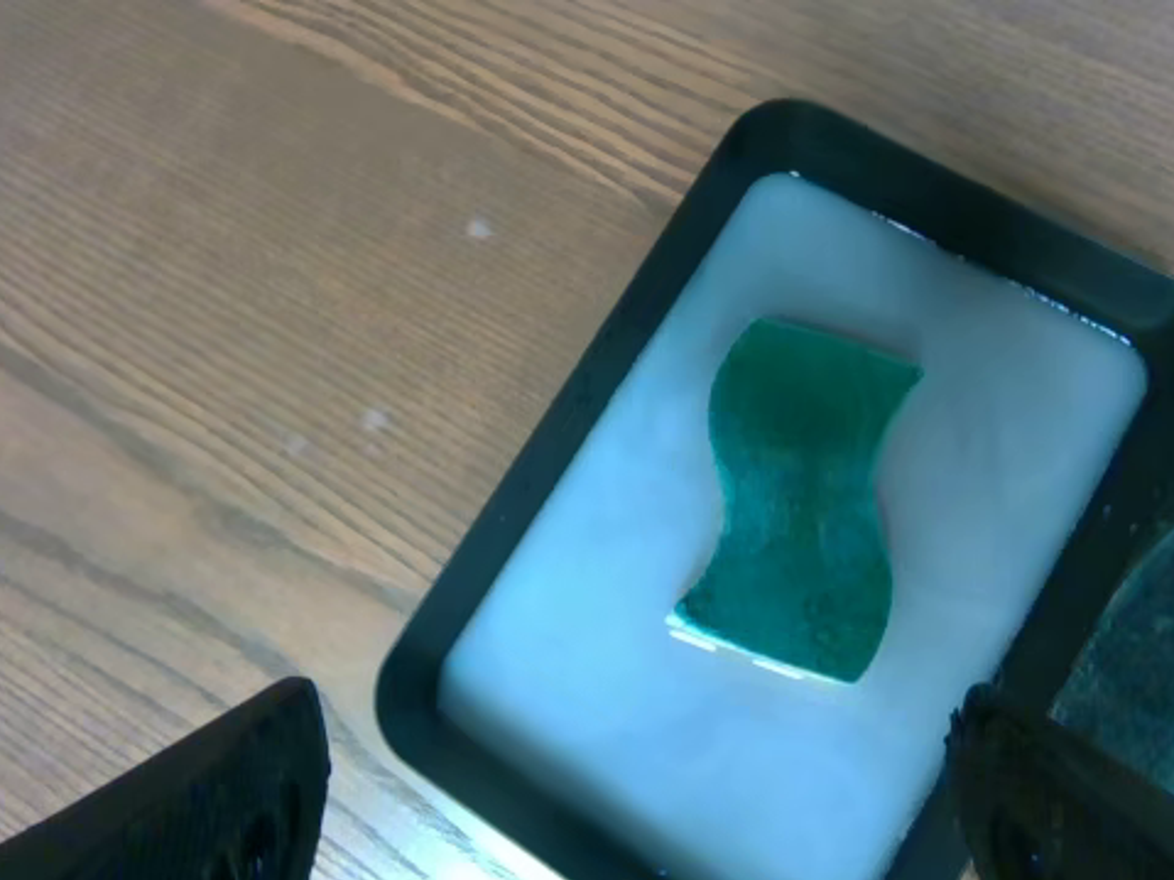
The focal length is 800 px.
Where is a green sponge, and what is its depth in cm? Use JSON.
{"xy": [787, 599], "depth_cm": 26.2}
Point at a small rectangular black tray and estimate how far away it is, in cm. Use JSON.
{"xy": [792, 136], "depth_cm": 29.7}
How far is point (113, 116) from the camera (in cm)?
36.5
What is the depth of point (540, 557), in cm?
30.0
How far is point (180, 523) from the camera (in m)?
0.322
